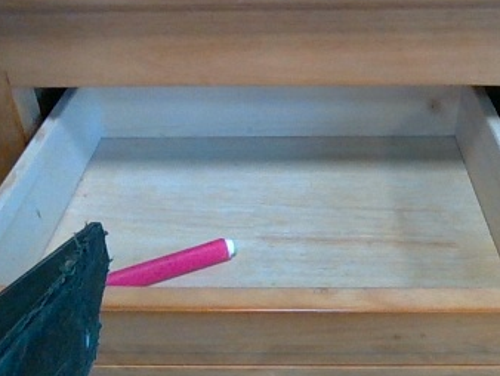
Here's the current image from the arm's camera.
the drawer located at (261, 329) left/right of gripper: left
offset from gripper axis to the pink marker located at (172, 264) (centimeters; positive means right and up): -9.1, -22.9
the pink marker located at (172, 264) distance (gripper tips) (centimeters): 33.1
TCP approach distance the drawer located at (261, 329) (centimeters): 10.6
